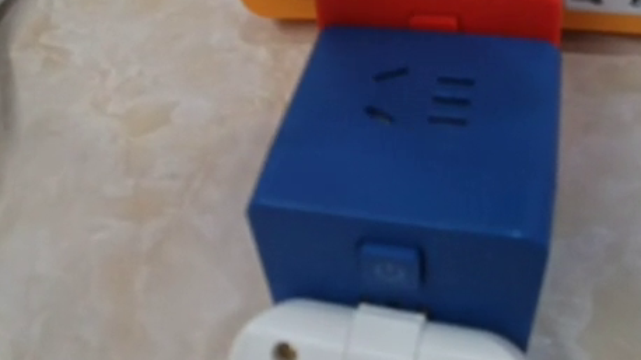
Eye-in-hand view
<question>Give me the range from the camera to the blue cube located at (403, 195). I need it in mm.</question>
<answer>Around 133 millimeters.</answer>
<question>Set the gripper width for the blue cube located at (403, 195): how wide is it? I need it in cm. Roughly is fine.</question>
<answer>Around 6 centimeters across.</answer>
